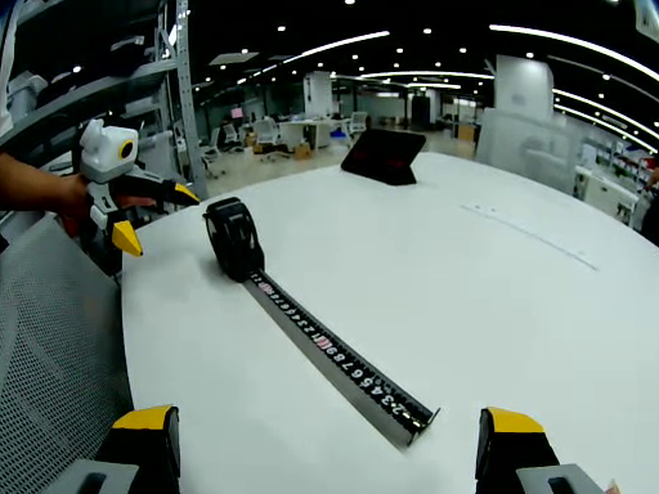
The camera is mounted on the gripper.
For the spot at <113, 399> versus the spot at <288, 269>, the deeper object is the spot at <288, 269>.
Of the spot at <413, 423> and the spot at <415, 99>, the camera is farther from the spot at <415, 99>.
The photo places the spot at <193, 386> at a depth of 176 millimetres.
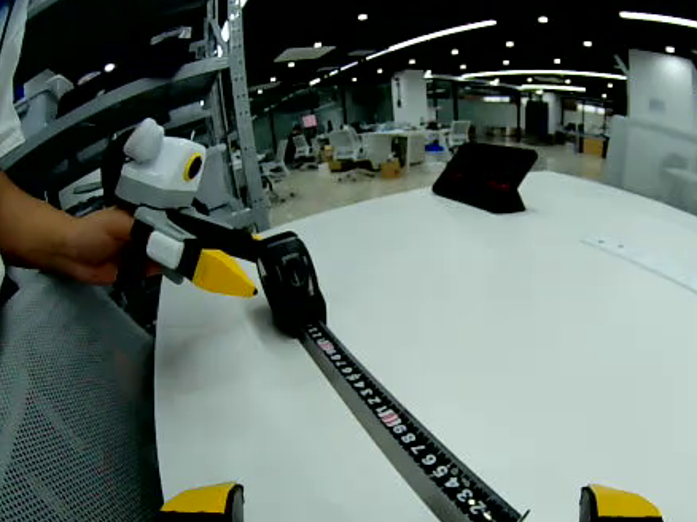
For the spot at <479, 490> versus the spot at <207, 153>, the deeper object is the spot at <207, 153>.
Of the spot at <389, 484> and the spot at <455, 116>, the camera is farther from the spot at <455, 116>.
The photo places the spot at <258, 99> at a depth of 5684 millimetres.
